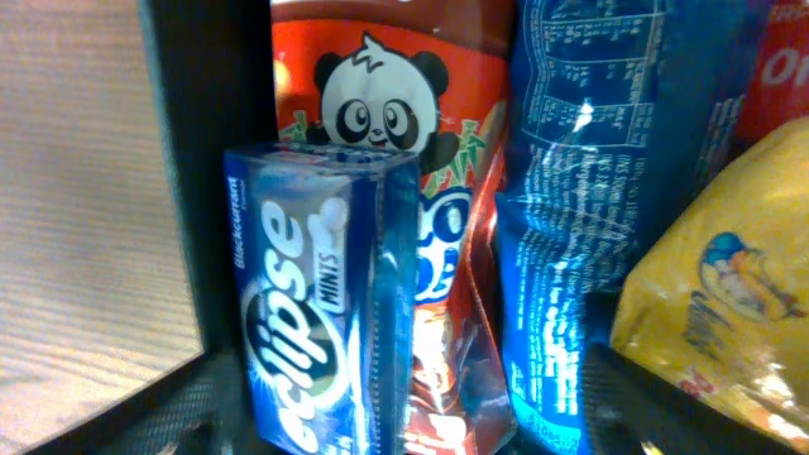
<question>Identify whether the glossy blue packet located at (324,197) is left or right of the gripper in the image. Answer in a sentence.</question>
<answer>Aligning the TCP with the glossy blue packet located at (324,197) requires a shift to the left.</answer>
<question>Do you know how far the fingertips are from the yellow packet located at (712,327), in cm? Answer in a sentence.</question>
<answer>The yellow packet located at (712,327) sits 6.1 centimeters from the gripper's fingertips.</answer>
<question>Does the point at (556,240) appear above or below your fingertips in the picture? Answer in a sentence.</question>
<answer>In the picture, the point at (556,240) is above the fingertips.</answer>
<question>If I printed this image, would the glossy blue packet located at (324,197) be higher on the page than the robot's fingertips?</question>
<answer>Yes.</answer>
